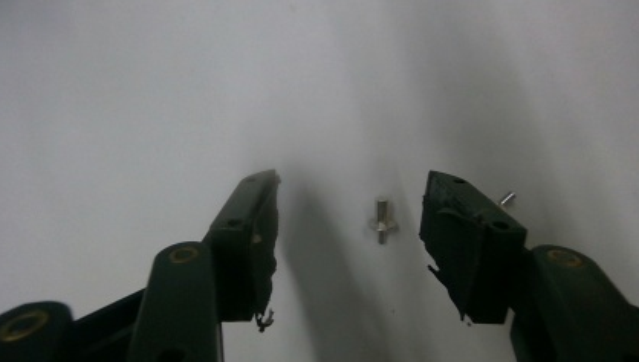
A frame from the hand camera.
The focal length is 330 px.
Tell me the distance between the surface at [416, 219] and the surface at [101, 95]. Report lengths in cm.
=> approx. 12.8 centimetres
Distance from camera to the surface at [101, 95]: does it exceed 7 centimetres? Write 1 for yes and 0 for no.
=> 1
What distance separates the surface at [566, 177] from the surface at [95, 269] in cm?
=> approx. 17.6 centimetres
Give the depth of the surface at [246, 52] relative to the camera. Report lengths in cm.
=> approx. 12.7 centimetres
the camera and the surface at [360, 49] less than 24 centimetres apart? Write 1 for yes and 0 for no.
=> 1
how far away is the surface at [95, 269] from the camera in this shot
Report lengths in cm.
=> approx. 12.2 centimetres
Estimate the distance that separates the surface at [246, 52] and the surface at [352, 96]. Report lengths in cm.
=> approx. 4.4 centimetres
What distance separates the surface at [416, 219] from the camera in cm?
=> approx. 12.0 centimetres
